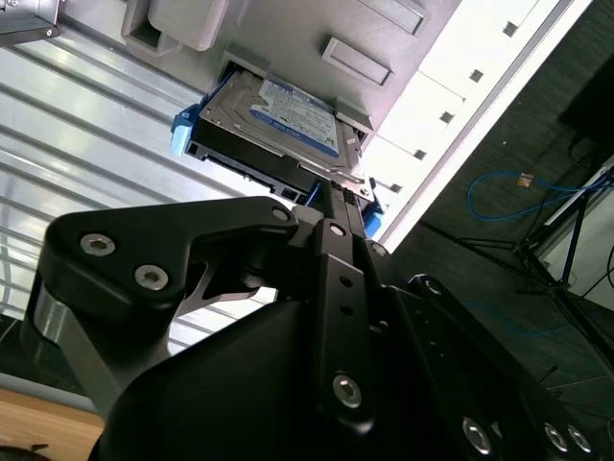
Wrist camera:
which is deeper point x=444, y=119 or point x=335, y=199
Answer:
Point x=444, y=119 is more distant.
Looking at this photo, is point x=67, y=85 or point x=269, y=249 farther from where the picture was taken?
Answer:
Point x=67, y=85, by depth.
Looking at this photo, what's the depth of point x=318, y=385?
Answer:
Roughly 64 millimeters from the viewpoint.
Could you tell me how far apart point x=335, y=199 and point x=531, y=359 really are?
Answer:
Just about 1933 millimeters.
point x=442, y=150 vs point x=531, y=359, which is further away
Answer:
Point x=531, y=359, by depth.
